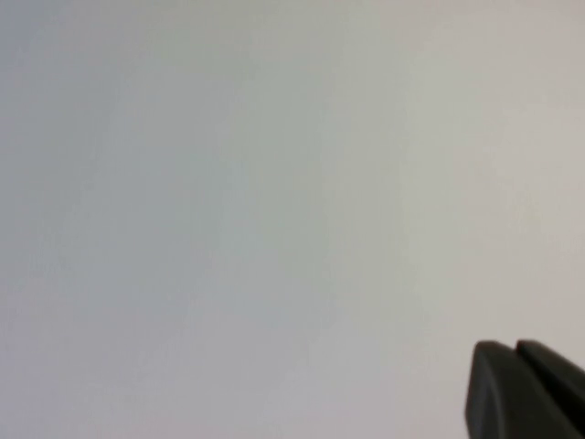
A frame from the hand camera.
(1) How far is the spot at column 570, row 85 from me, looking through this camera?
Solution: 0.471 metres
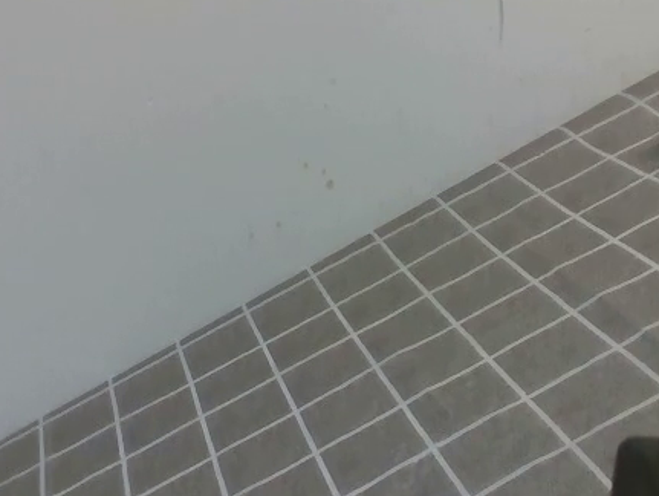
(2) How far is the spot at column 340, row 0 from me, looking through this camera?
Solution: 0.560 metres
